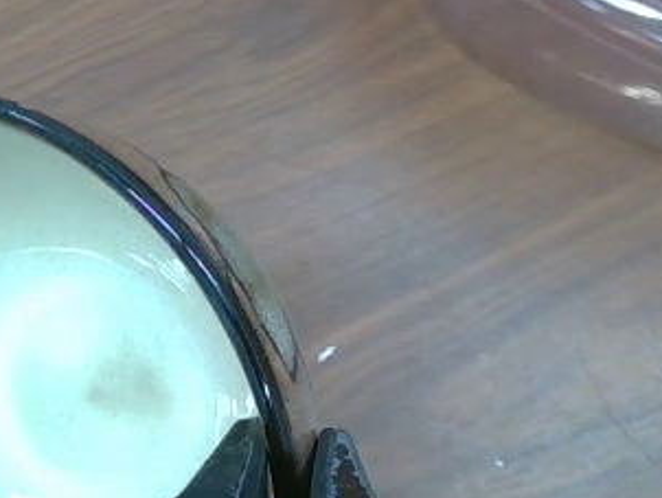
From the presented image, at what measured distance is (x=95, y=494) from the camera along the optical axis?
0.603 feet

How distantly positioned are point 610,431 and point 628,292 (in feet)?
0.20

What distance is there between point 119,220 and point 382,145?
0.726ft

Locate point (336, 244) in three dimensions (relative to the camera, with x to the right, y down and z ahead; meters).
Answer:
(0.002, -0.002, 0.372)

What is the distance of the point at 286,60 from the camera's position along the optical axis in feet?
1.24

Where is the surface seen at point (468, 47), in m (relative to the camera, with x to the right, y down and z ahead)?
(0.060, -0.088, 0.379)

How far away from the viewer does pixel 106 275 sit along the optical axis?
0.18 m

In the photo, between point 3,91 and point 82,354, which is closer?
point 82,354

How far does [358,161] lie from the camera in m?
0.38

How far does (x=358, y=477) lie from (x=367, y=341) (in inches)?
10.07

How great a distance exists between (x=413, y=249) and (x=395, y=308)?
0.03 metres

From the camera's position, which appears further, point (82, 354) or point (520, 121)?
point (520, 121)

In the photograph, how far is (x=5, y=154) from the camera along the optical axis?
0.16 meters

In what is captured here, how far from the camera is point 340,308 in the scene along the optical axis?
369 mm

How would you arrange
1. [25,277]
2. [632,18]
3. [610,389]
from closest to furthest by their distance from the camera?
[25,277] → [632,18] → [610,389]

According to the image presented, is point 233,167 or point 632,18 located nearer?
point 632,18

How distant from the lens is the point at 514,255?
371 mm

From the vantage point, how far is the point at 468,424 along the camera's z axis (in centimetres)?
36.5

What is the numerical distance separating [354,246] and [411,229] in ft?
0.09

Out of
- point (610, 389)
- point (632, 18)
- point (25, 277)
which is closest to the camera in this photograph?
point (25, 277)

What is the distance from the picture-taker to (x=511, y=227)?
14.66 inches

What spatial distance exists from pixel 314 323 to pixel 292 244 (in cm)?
3.5

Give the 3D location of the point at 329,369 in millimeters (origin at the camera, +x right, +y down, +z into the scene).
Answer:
(0, 52, 367)
